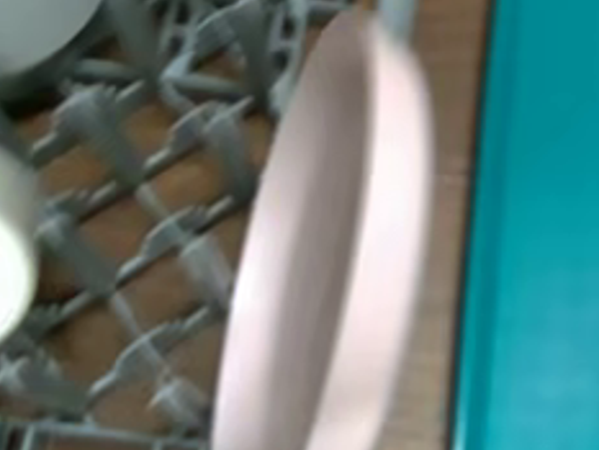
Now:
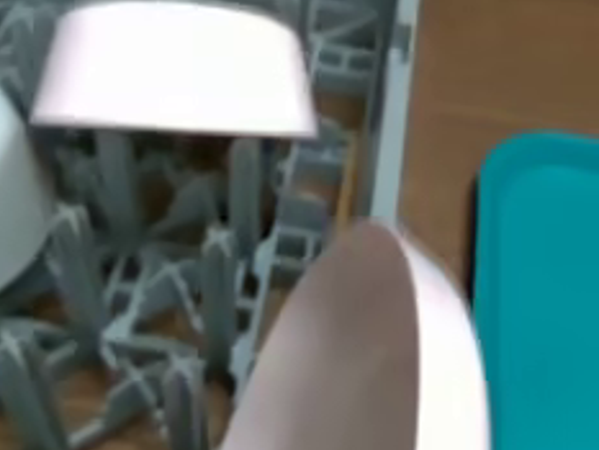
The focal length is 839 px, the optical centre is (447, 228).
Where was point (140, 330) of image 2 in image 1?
[195, 68]
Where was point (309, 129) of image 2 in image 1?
out of view
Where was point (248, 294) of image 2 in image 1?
[286, 36]
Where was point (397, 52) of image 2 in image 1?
out of view
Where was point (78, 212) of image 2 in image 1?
out of view
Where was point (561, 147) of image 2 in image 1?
out of view
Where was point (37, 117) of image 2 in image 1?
out of view
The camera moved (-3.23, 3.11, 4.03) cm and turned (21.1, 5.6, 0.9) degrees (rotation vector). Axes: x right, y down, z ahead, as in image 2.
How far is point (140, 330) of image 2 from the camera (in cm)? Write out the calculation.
In image 1: (195, 68)
Lens distortion: small
With the camera's turn undone = (195, 68) rotated by (-21.1, -5.6, -0.9) degrees = (102, 385)
Parallax in y = 385 − 330 = 55 px
Pixels from centre = 385 − 228 = 157 px
Depth = (focal length × move down − pixels from centre × move ahead) / parallax = (839 × 3.11 − 157 × 4.03) / 55 = (2609.29 − 632.71) / 55 = 1976.58 / 55 = 35.9 cm
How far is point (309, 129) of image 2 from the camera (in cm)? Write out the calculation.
In image 1: out of view, so can't triangulate
Depth by eye ≈ 33.9 cm
